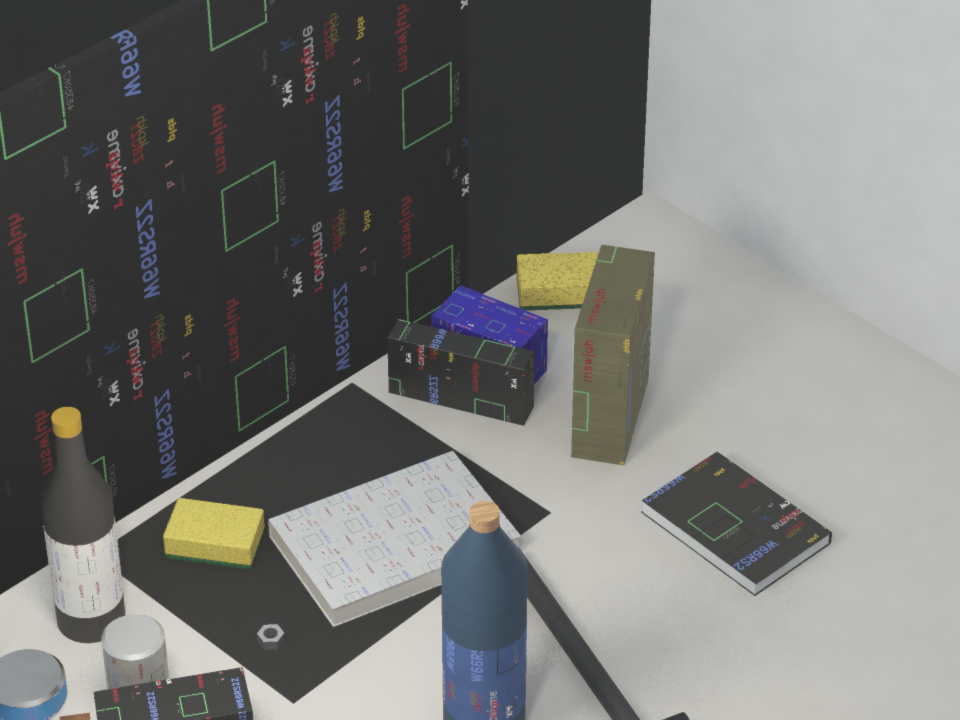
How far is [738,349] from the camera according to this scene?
11.767 feet

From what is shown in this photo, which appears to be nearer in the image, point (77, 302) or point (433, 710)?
point (433, 710)

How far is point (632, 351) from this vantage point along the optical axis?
3.342 meters

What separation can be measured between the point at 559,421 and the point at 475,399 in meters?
0.103

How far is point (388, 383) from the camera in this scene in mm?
3515

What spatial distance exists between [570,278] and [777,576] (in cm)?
53.3

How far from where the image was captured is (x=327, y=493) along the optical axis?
3.392 metres

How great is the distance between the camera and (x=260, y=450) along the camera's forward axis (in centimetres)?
344.8

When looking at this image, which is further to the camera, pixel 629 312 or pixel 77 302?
pixel 77 302

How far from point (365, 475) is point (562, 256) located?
431 millimetres

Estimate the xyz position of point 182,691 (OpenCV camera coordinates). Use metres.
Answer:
(-0.307, 0.342, 3.021)

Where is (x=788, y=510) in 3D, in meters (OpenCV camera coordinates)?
(0.352, 0.172, 3.345)

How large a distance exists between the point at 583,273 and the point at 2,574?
2.859 ft

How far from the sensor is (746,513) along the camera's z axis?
3.341 meters

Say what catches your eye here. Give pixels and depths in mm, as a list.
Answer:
- bottle (80,537): 3109 mm
- book (736,523): 3329 mm

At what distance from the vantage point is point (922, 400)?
3.516m

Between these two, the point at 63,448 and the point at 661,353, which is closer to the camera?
the point at 63,448

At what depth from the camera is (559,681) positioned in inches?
124.88
